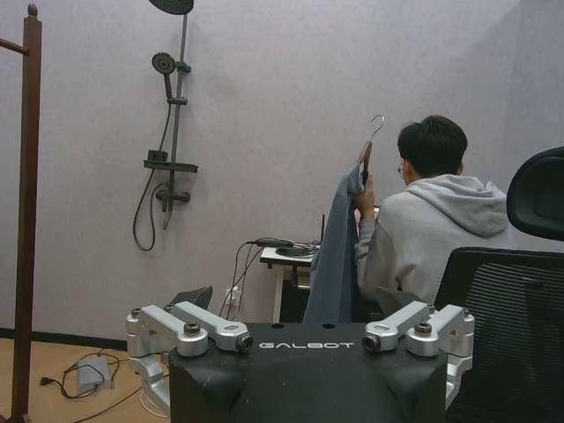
Query: Tell me the distance between the camera and pixel <148, 140>. In cm, please. A rough figure will do. Spell it out.
Result: one hundred ninety-seven centimetres
Query: i need the depth for pixel <366, 116>
In cm, please. A rough figure will do. Spell it out.
Result: one hundred ninety-three centimetres
Query: Work out how far pixel <209, 145> is from the camera's viewpoint. In cm, please. A rough figure will do. Spell it out.
Result: one hundred ninety-seven centimetres
